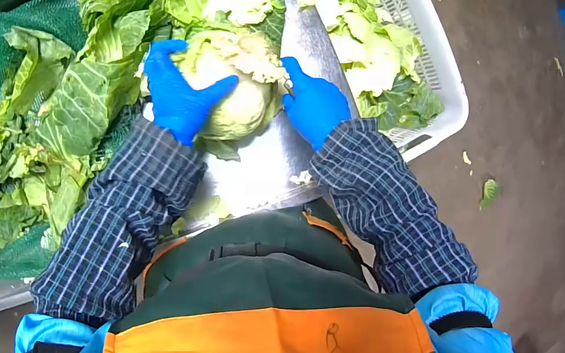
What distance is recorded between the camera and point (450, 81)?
2.719 ft

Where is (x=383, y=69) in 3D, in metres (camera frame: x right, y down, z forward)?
(0.266, -0.275, 0.813)

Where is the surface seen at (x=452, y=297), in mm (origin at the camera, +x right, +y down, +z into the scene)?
(163, 110, 270)

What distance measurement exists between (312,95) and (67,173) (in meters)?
0.394

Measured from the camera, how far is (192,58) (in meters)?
0.387

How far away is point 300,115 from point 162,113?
0.168m

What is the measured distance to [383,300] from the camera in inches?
9.35

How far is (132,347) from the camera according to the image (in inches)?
7.61

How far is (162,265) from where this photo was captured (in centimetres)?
43.5

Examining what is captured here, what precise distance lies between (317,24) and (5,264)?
27.04 inches

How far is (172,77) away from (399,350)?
36.0 centimetres

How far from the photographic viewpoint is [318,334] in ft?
0.652

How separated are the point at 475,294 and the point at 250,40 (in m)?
0.384

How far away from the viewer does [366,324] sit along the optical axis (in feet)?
0.688

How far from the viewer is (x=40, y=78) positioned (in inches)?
16.55

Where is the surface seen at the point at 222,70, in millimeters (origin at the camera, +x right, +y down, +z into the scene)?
(-72, -132, 400)

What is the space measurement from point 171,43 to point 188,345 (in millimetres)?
338

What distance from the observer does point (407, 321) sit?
0.214 m
